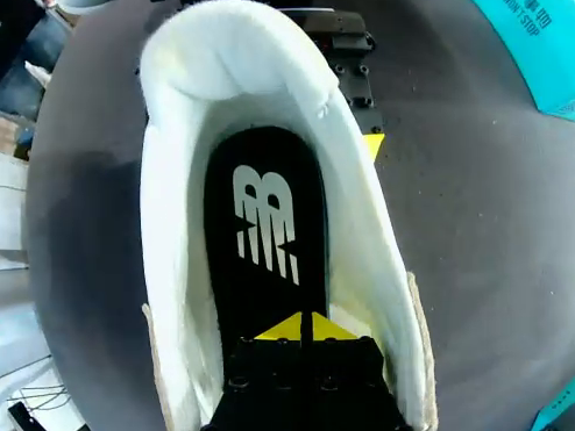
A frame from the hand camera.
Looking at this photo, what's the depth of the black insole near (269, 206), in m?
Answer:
0.115 m.
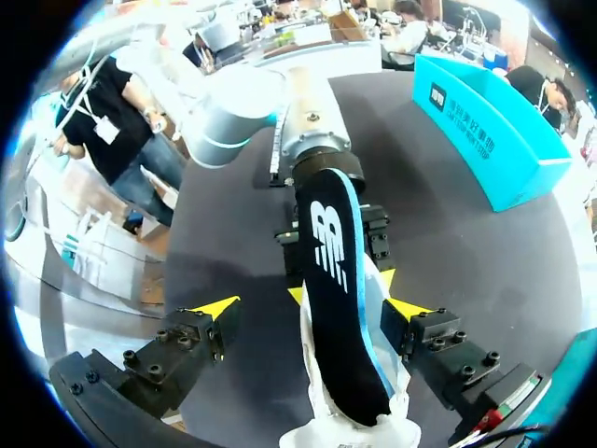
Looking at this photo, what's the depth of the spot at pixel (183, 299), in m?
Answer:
0.285 m.
